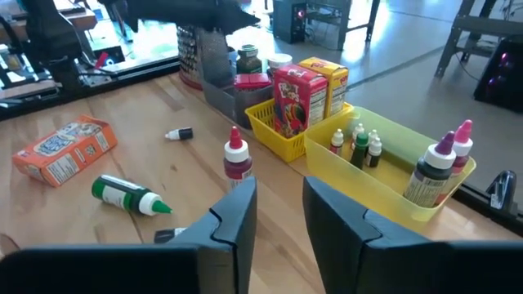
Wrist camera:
[request] which direction should the robot hand go, and how much, to face the small bottle @ (120, 193) straight on
[reply] 7.4 inches left, then 4.7 inches down.
[request] What distance separates the white cap @ (337, 141) from the camera?
[reply] 16.1 inches.
[request] how far is the hand from the tiny bottle @ (374, 146) at the finger tips
[reply] 12.6 inches.
[request] How far do the fingertips need to slide left or right to match up with the white cap @ (337, 141)?
[reply] 4.3 inches right.
